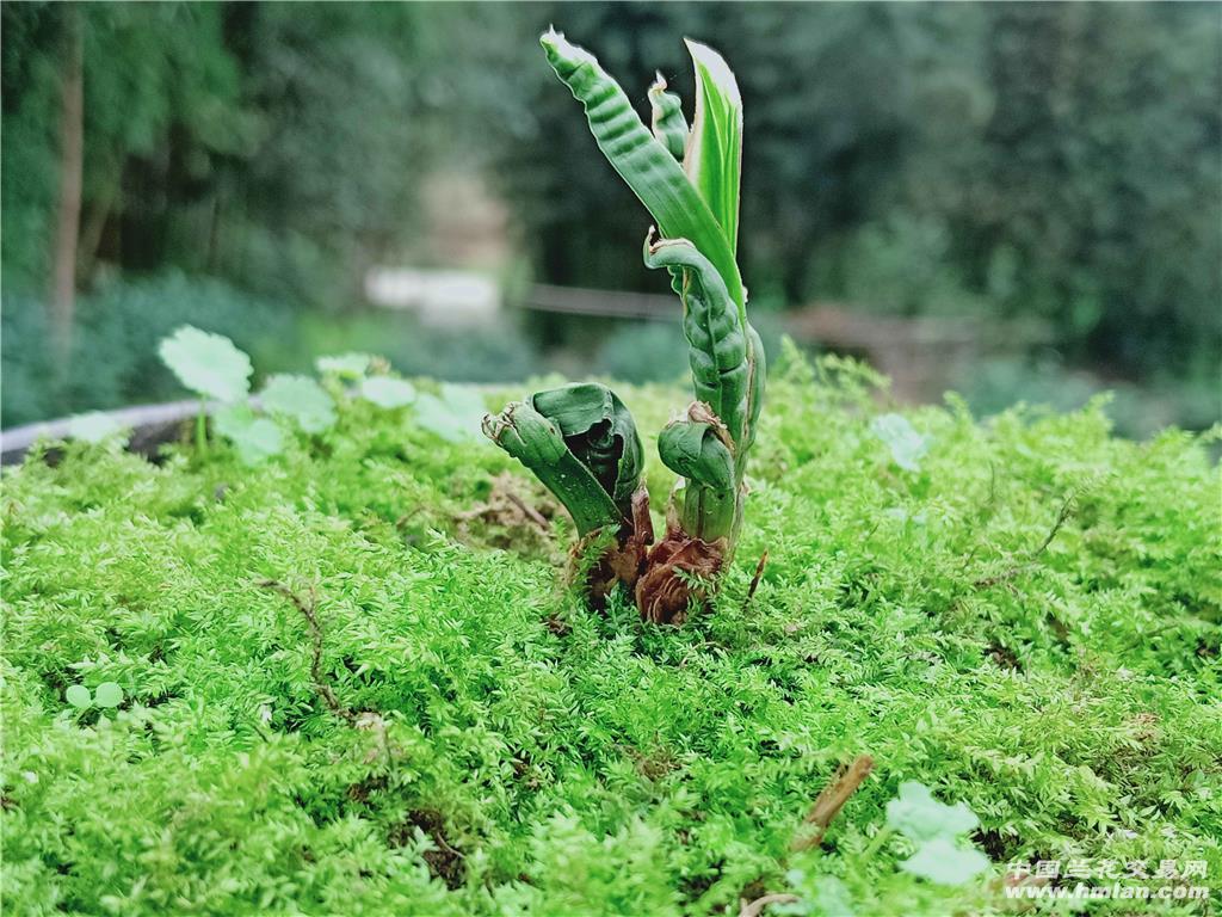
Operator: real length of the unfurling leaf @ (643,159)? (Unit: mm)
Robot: approx. 37 mm
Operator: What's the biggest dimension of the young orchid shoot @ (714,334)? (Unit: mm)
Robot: approx. 66 mm
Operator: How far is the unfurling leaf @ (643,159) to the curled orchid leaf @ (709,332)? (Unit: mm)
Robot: approx. 20 mm
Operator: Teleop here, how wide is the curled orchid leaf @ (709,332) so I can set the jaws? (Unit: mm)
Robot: approx. 6 mm
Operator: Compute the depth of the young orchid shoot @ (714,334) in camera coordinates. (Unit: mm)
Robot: approx. 149 mm
